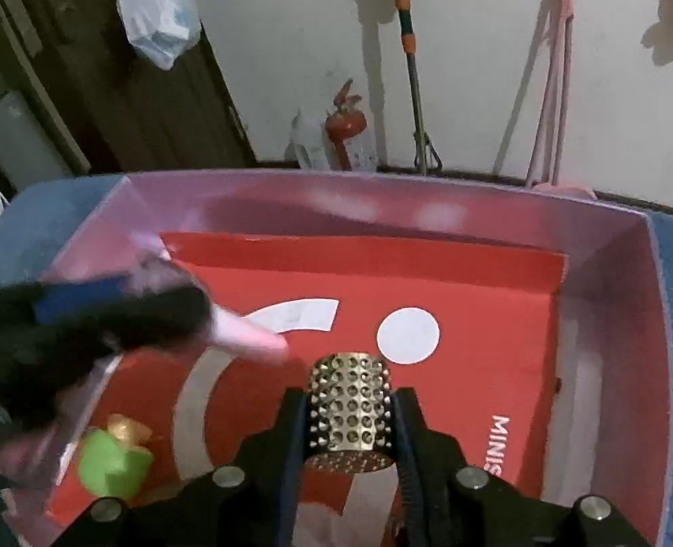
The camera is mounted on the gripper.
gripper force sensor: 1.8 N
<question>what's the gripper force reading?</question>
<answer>1.8 N</answer>
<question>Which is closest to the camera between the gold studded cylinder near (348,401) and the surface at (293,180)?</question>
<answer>gold studded cylinder near (348,401)</answer>
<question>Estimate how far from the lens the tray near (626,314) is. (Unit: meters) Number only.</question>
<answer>0.15</answer>
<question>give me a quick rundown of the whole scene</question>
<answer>The gripper is working over an open pink box lined with red printed material, with a gold studded piece in its jaws. Another black arm or gripper reaches in from the left, blurred, and a green item sits in the lower left. Behind the box are a pale wall and a dark door.</answer>
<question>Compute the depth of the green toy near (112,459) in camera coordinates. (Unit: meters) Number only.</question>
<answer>0.17</answer>
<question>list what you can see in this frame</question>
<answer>A pink box, a red sheet with white markings, a gold studded piece in the black jaws, a green item, a blurry pink item at left, and a red fire extinguisher by the wall.</answer>
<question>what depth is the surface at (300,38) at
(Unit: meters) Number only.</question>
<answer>1.09</answer>
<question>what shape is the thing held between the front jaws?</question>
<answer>roughly a cylinder</answer>
